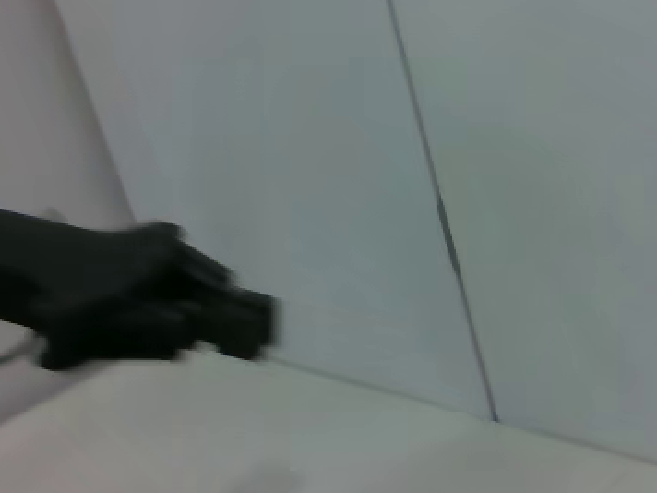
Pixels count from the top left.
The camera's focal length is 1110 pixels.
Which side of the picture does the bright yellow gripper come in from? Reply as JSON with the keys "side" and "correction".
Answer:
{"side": "left", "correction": "The gripper is black, not bright yellow."}
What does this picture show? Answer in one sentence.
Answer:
A blurry dark gripper reaches in from the left over a pale, empty surface, with plain light panels behind it.
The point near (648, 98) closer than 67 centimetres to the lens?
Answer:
Yes
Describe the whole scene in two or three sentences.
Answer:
A black, out-of-focus gripper extends in from the left side above a bare, whitish surface. Behind it stand pale grey panels, with a thin dark seam running between two of them. No loose objects are clearly visible on the surface.
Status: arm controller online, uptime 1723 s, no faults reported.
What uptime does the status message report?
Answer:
1723 s
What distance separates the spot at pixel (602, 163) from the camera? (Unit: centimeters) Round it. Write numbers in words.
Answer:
Fifty-seven centimetres
